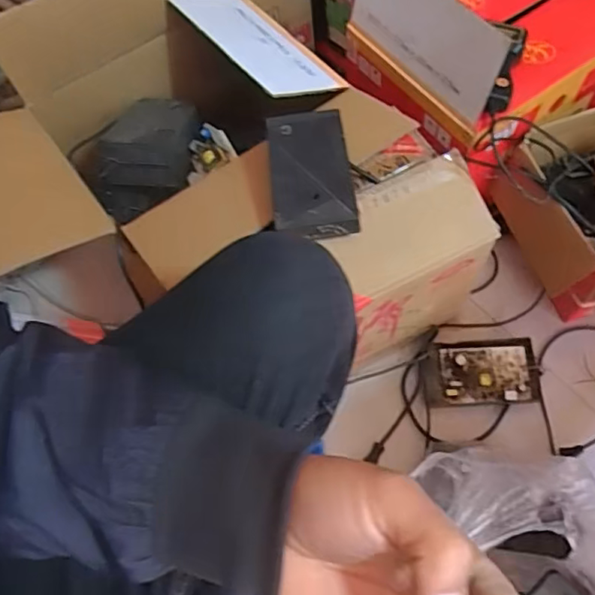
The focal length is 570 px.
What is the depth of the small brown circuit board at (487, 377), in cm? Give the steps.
Edges: (421, 377), (538, 371)
True span ≈ 17.5 cm
Span in pixels = √((538 − 421)² + (377 − 371)²) = 117 px
Distance from the camera = focal length × true span / span in pixels = 570 × 17.5 / 117 = 85.3 cm
